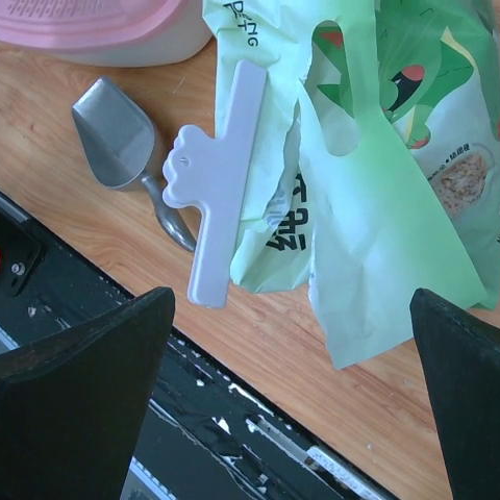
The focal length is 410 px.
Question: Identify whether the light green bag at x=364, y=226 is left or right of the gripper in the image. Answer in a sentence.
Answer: With respect to the fingers, the light green bag at x=364, y=226 is located on the right.

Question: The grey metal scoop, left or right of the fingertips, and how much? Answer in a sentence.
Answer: For the fingers to line up with the grey metal scoop, the hand should shift 19.2 cm left.

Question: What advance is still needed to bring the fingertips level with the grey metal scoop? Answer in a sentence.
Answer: Depth-wise, along the approach, the grey metal scoop lies in front of the fingers by 28.1 cm.

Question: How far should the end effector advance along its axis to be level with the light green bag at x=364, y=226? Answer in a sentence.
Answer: The gripper's remaining advance to be level with the light green bag at x=364, y=226 is 6.9 cm.

